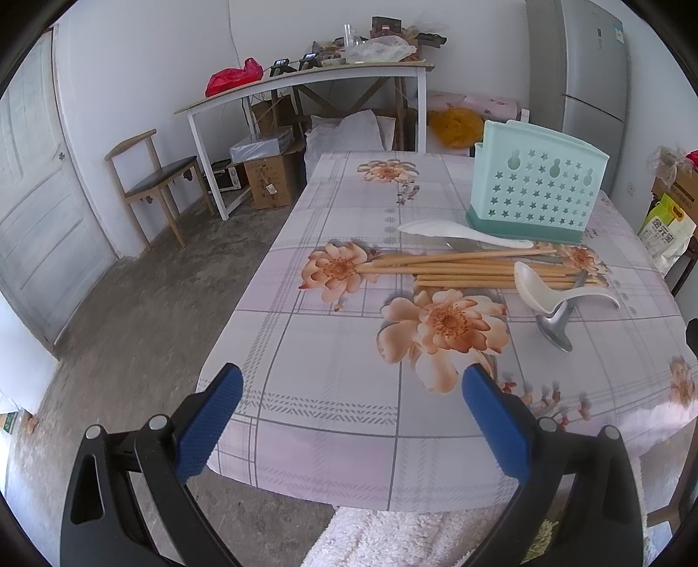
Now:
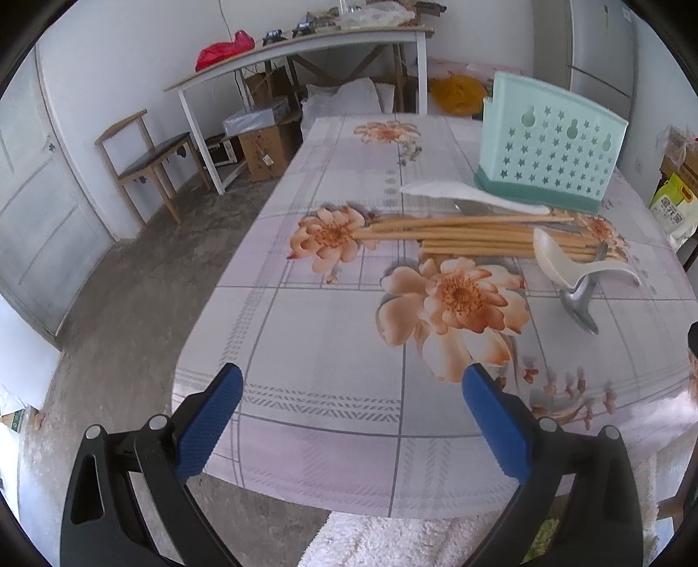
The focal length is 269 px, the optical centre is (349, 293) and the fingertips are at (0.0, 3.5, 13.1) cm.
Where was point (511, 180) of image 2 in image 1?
[499, 218]
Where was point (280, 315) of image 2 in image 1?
[294, 337]
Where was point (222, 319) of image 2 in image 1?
[240, 339]
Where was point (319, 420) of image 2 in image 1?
[328, 424]
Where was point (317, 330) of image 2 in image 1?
[326, 350]
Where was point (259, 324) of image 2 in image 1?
[276, 344]
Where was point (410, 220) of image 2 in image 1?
[407, 256]
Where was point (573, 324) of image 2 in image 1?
[548, 344]
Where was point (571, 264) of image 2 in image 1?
[550, 292]
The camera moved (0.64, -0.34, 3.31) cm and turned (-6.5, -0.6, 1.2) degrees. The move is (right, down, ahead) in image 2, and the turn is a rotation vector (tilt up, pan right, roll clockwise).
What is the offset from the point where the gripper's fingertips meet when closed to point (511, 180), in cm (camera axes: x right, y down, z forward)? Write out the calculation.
Same point in image 1: (499, 218)
Lens distortion: too large to triangulate
Depth ≈ 23.6 cm
Right of the camera ≈ 17.8 cm
Down from the camera ≈ -12.4 cm
Offset = (right, down, depth) - fingertips = (17.8, -12.4, 23.6) - (0.0, 3.5, 13.1) = (17.8, -15.9, 10.5) cm
Would the fingertips close on that exact spot? no
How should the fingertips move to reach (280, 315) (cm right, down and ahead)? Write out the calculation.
Same point in image 1: (294, 337)
Lens distortion: small
Corrected for the turn = (294, 337) rotated by (6.5, 0.6, -1.2) degrees = (298, 307)
Shift in x = 298 - 280 = 18 px
Pixels from centre = 298 - 349 = -51 px
Depth = (focal length × move right - pixels from centre × move ahead) / shift = (269 × 0.64 - (-51) × 3.31) / 18 = (172.16 - (-168.81)) / 18 = 340.97 / 18 = 18.9 cm
Right of the camera ≈ -5.0 cm
Down from the camera ≈ 1.6 cm
Offset = (right, down, depth) - fingertips = (-5.0, 1.6, 18.9) - (0.0, 3.5, 13.1) = (-5.0, -1.9, 5.8) cm
Would the fingertips close on that exact spot? no
